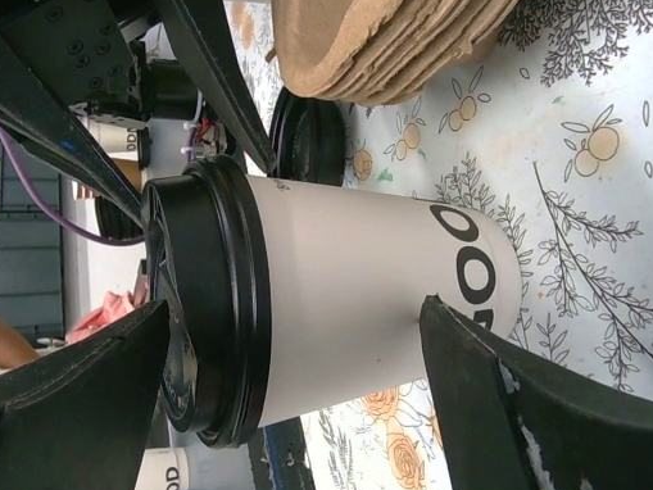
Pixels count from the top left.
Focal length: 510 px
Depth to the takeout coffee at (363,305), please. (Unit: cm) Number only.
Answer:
14.2
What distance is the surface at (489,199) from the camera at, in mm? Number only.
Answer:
197
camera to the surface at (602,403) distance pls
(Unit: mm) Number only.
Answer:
78
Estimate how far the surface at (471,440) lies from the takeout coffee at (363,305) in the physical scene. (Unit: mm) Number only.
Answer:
47
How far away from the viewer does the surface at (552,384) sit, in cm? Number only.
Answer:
8.7
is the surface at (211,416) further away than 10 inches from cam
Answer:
no
